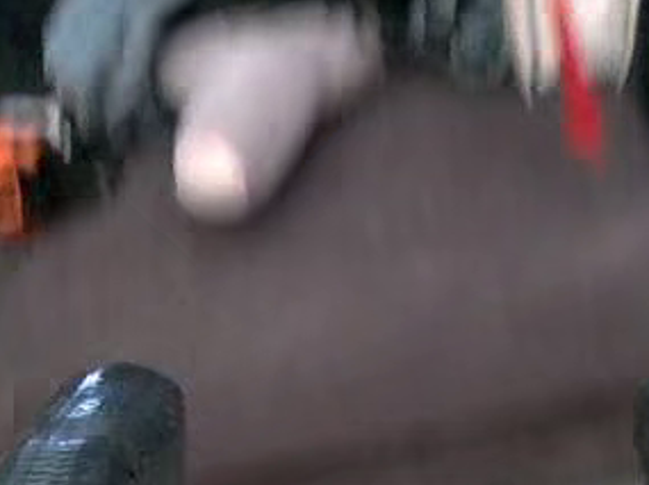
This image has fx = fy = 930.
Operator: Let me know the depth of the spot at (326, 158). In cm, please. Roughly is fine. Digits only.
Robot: 84
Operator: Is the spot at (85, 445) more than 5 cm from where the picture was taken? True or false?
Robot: True.
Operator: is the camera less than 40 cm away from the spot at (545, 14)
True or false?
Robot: False.
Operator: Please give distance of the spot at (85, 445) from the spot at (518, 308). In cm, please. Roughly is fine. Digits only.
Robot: 69
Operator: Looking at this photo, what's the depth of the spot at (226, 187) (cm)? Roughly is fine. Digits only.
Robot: 73
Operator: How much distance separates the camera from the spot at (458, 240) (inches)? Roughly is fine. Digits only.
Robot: 30
